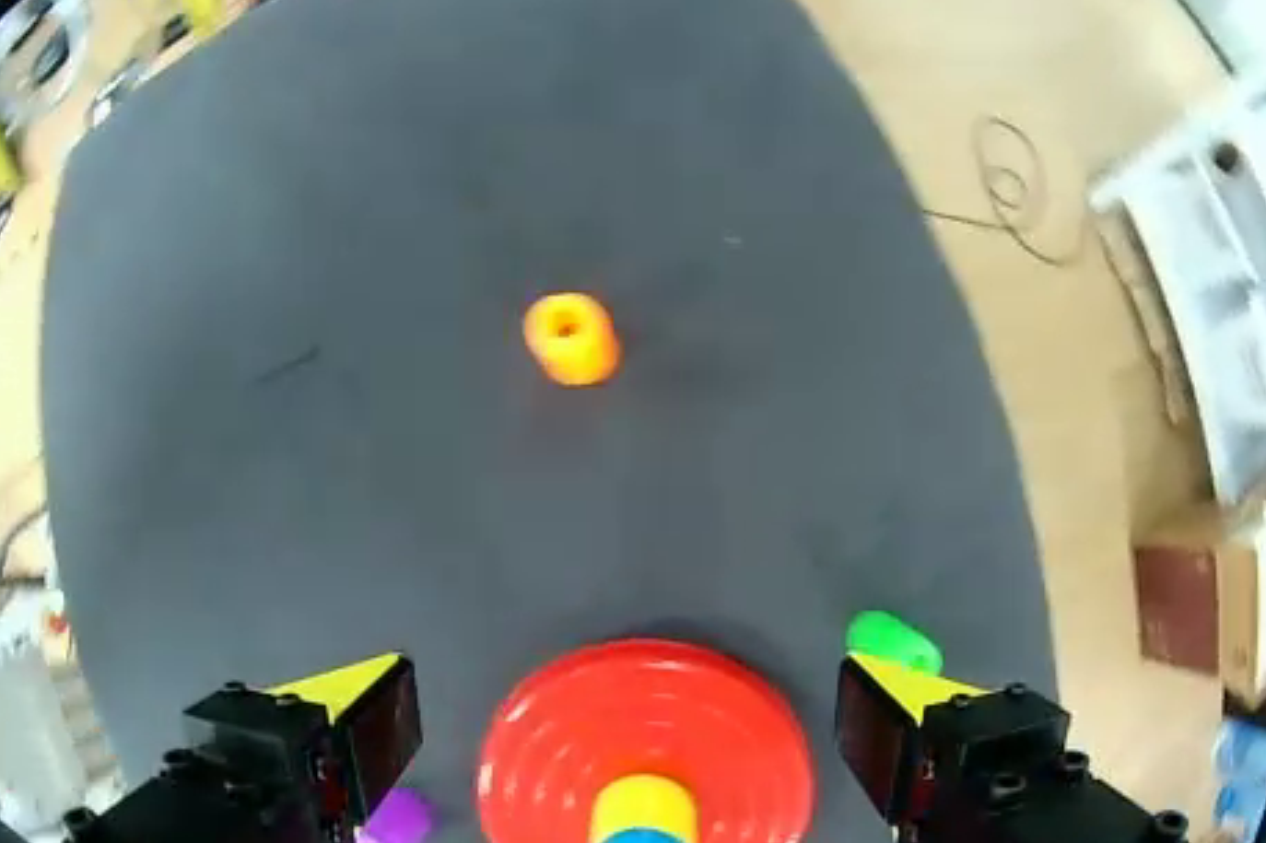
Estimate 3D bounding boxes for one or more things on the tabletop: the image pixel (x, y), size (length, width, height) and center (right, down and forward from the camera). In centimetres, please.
- orange cup: [570, 335]; [3.6, 3.2, 5.4]; [-2.7, -3.5, 26.6] cm

